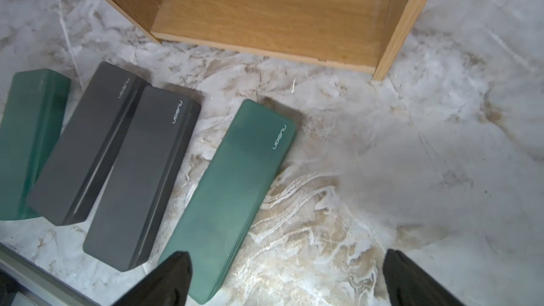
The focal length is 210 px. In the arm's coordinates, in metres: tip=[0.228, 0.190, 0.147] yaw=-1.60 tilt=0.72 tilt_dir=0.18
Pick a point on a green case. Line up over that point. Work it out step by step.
Green case: at (234, 190)
Spot straight below the gripper: (312, 225)
Gap right in the image: about -0.080 m
Gap up in the image: about 0.035 m
Image right, in the arm's axes = (cos(yaw), sin(yaw)) = (cos(-1.60), sin(-1.60)) = (-0.029, -1.000)
Image up, in the arm's axes = (-sin(yaw), cos(yaw)) = (1.000, -0.029)
Move = gap right * image right + gap up * image up = -0.080 * (-0.029, -1.000) + 0.035 * (1.000, -0.029) = (0.037, 0.079) m
Target = tip + move = (0.228, 0.190) + (0.037, 0.079) = (0.265, 0.269) m
Distance to move = sqrt(0.037^2 + 0.079^2) = 0.087 m
Lined up to begin with (within 0.02 m)? 0.087 >= 0.02, so no
